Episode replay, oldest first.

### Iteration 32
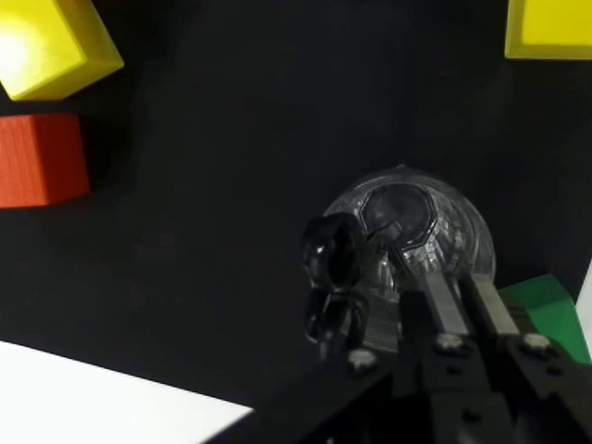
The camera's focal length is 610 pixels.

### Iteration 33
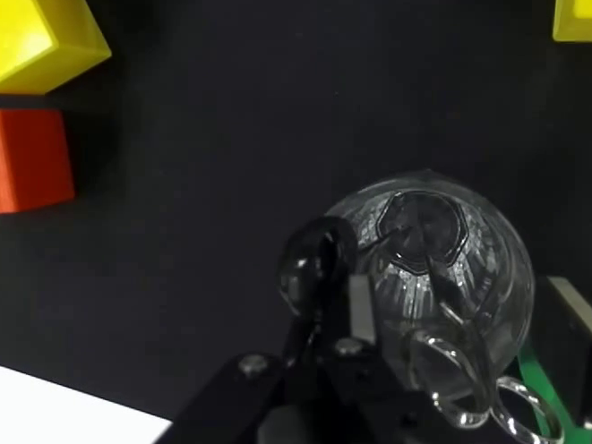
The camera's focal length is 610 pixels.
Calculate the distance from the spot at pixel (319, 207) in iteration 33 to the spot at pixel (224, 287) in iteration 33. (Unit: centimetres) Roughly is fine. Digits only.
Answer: 7
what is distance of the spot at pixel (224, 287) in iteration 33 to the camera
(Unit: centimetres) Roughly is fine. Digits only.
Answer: 35
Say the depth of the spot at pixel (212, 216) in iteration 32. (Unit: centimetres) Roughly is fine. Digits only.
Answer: 39
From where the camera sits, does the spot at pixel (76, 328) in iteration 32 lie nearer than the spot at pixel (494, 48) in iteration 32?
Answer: no
